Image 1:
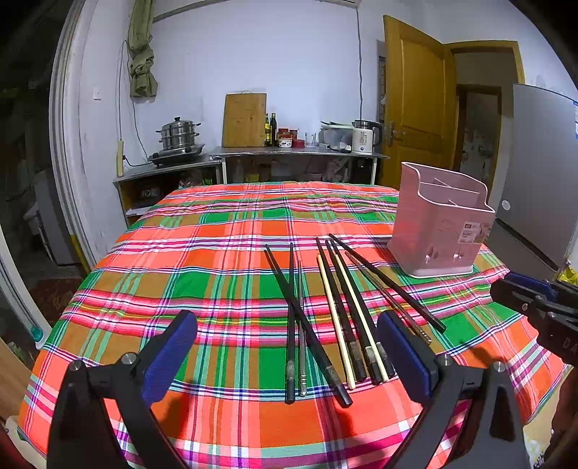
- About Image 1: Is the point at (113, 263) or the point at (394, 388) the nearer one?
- the point at (394, 388)
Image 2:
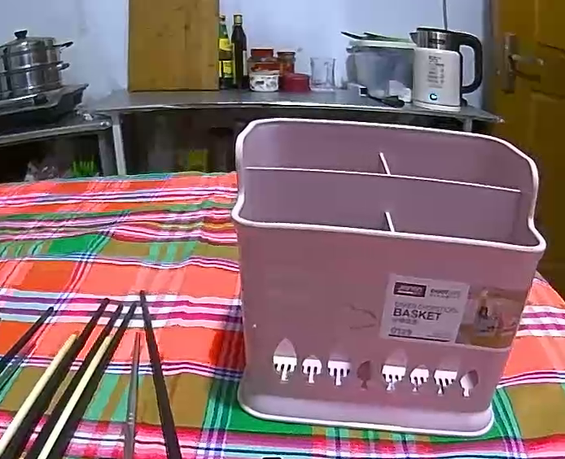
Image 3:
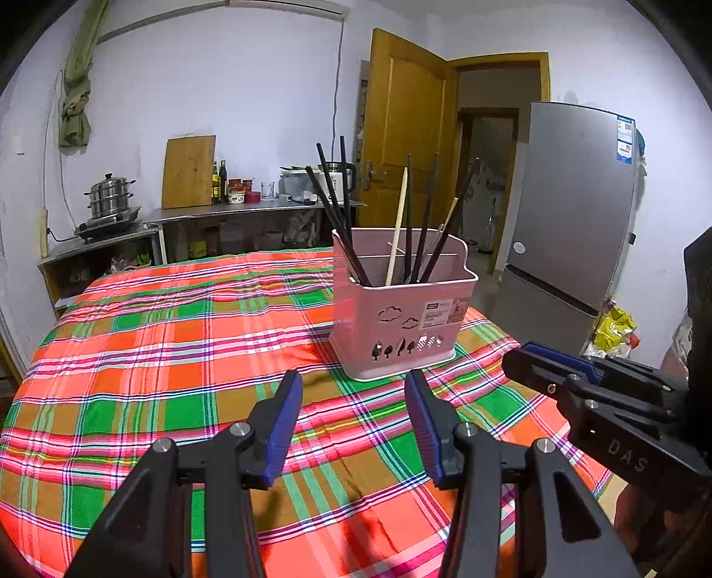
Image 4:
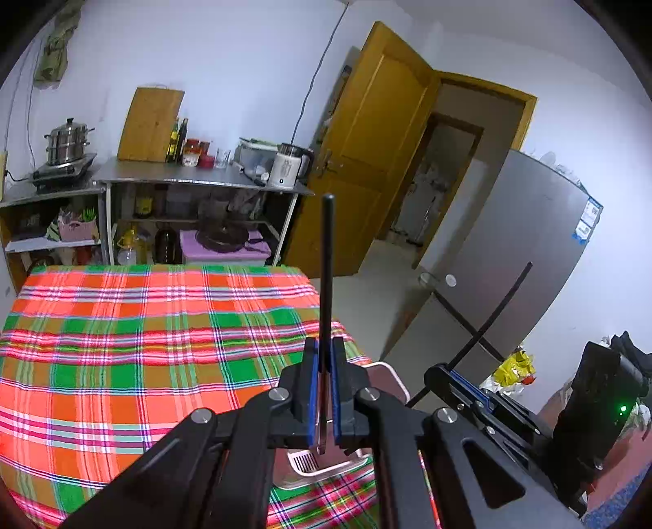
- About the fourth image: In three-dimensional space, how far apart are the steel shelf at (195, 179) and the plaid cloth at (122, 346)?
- 94.5cm
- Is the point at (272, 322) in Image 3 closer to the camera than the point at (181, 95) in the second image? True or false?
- true
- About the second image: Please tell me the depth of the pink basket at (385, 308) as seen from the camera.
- 22.3cm
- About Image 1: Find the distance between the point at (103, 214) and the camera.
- 99.0cm
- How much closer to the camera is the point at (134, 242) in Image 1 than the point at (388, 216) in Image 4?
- 291.9cm
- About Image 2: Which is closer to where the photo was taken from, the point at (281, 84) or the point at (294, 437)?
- the point at (294, 437)
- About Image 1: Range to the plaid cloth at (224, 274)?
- 27.6cm
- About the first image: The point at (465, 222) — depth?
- 22.2cm
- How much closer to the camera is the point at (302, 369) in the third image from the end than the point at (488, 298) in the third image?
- 205.7cm
